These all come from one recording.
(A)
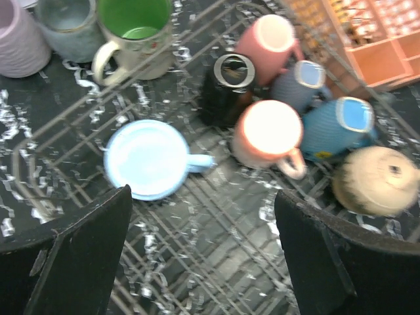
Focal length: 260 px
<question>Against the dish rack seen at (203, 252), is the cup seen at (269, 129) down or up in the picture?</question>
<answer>up</answer>
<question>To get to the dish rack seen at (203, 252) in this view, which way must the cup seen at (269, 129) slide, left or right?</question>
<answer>left</answer>
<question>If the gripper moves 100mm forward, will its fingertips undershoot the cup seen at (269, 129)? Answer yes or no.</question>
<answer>yes</answer>
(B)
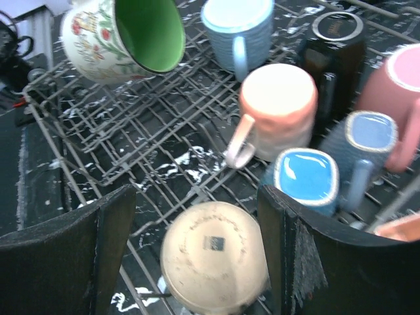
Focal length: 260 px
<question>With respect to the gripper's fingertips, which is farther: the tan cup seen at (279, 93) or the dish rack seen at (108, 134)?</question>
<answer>the dish rack</answer>
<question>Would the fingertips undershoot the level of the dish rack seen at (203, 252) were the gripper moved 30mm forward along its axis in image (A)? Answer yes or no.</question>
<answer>yes</answer>
